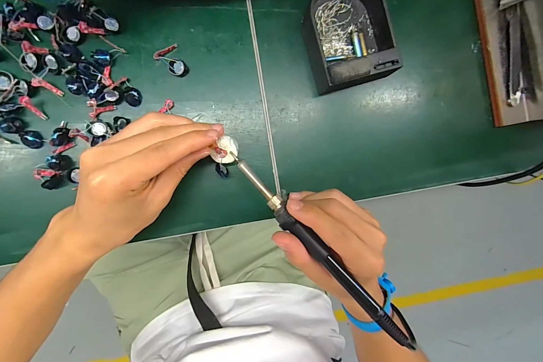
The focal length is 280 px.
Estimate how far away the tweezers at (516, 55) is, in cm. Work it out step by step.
Opposite edges: (514, 5), (515, 106)
Real size across the view ≈ 10.5 cm
Size in pixels = √((515 − 514)² + (106 − 5)²) = 101 px
Depth = focal length × real size ÷ size in pixels = 280 × 10.5 ÷ 101 = 29.1 cm
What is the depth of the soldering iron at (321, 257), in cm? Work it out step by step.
Opposite edges: (238, 167), (415, 342)
Real size across the view ≈ 21.2 cm
Size in pixels = √((415 − 238)² + (342 − 167)²) = 249 px
Depth = focal length × real size ÷ size in pixels = 280 × 21.2 ÷ 249 = 23.8 cm
